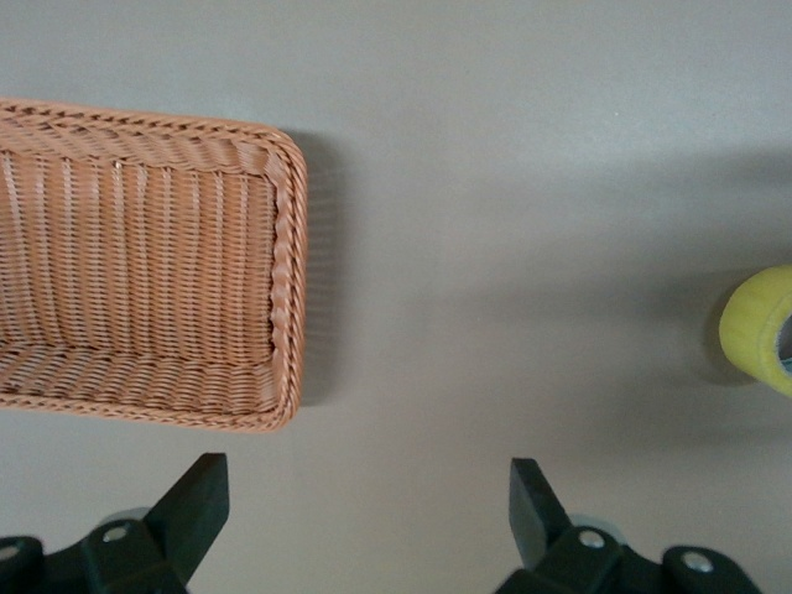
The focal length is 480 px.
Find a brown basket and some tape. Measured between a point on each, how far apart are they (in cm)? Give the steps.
Brown basket: at (152, 228), depth: about 41.7 cm
Tape: at (755, 328), depth: about 39.9 cm
Difference in the image plane: about 52.2 cm
Depth difference = 41.7 - 39.9 = 1.8 cm
Distance = sqrt(difference in the image plane^2 + depth difference^2) = sqrt(52.2^2 + 1.8^2) = 52.2 cm
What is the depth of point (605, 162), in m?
0.406
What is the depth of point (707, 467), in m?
0.477
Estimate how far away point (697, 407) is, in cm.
46.1
